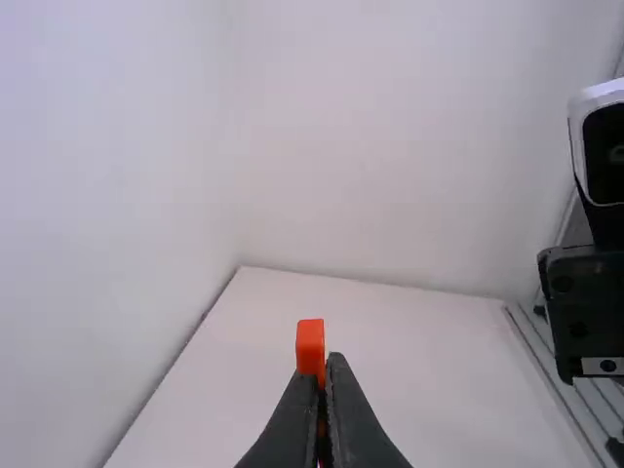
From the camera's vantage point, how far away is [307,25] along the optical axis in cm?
80.0

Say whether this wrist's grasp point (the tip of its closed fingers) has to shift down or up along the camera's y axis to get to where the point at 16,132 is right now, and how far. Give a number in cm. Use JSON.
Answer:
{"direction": "up", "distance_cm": 12.9}

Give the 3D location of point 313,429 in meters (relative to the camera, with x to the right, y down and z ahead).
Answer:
(-0.001, 0.031, 0.062)

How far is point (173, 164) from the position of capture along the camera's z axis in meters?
0.621

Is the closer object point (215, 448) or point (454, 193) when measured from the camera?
point (215, 448)

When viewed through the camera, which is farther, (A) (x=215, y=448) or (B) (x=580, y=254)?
(A) (x=215, y=448)

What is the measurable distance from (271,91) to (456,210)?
51.3cm

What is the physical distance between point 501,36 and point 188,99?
62.4cm

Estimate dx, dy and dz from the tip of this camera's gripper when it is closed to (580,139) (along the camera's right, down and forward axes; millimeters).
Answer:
(93, -70, 41)

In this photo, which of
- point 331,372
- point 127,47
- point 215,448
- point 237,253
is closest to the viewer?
point 331,372

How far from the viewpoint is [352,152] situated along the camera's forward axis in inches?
34.95

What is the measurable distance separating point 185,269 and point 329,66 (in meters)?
0.521

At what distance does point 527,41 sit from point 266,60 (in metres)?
0.541

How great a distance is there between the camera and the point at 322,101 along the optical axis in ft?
2.800

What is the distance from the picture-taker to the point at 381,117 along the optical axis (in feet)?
2.785

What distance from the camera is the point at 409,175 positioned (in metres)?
0.890

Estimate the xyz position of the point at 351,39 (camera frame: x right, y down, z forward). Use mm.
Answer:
(65, -418, 798)

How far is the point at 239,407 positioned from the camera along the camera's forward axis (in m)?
0.591

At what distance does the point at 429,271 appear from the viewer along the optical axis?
976mm

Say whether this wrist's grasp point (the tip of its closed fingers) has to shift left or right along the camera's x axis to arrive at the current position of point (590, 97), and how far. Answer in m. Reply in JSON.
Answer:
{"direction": "right", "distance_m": 0.094}

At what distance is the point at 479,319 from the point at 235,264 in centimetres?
61.9

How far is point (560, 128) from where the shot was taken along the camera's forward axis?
809mm

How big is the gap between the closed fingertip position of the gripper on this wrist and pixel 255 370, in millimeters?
618

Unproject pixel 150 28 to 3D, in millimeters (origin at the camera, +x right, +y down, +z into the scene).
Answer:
(-235, -289, 522)

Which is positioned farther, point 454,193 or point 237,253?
point 237,253

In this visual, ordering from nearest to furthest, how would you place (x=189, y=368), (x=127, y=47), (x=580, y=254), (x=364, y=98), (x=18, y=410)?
1. (x=580, y=254)
2. (x=18, y=410)
3. (x=127, y=47)
4. (x=189, y=368)
5. (x=364, y=98)

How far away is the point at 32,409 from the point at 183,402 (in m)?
0.237
